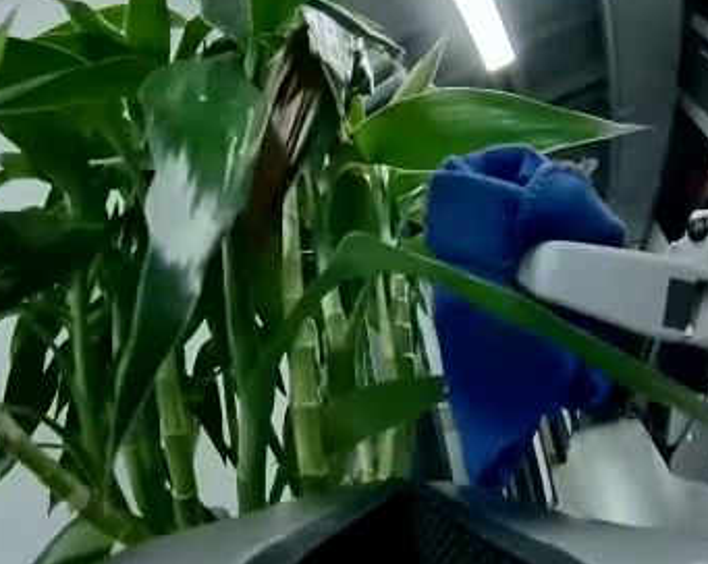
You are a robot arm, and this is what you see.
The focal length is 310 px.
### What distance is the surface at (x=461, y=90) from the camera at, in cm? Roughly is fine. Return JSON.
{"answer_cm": 19}

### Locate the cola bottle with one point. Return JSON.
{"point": null}

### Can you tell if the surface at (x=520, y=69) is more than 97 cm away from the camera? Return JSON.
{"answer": true}

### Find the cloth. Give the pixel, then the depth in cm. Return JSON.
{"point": [499, 382], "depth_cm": 12}

